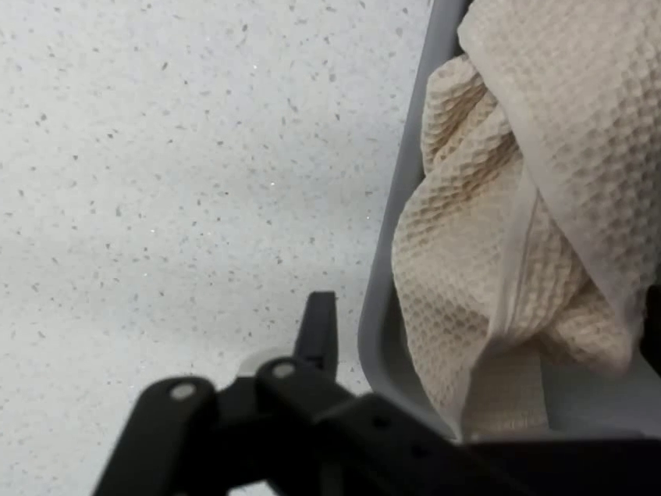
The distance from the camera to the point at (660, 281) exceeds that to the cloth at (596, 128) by 9.2 centimeters.
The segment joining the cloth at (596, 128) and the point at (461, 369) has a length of 8.7 centimeters.
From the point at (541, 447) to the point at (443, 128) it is 14.7 centimeters.
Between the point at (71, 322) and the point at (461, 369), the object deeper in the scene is the point at (71, 322).
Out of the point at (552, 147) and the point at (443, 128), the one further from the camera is the point at (443, 128).
